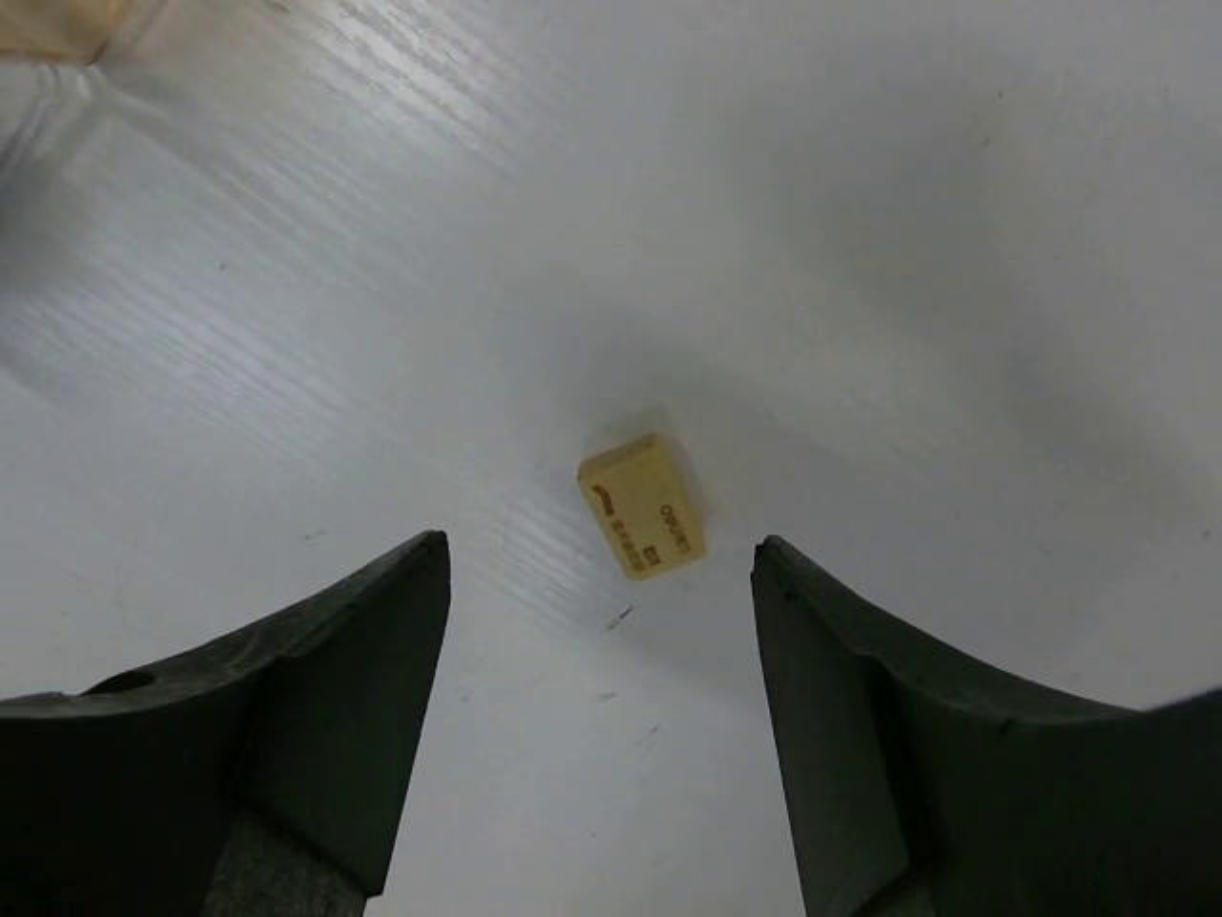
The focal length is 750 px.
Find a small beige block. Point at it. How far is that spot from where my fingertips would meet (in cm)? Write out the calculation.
Where the fingertips would meet: pixel (598, 549), depth: about 14.9 cm
Small beige block: pixel (644, 505), depth: about 18.6 cm
Ahead = object depth - fingertip depth = 18.6 - 14.9 = 3.7 cm
Right of the fingertips: about 1.0 cm
Down from the fingertips: about -0.6 cm
Straight-line distance = sqrt(ahead^2 + right^2 + down^2) = sqrt(3.7^2 + 1.0^2 + (-0.6)^2) = 3.9 cm
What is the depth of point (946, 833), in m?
0.06
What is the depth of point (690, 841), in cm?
25.0
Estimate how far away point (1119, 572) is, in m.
0.21
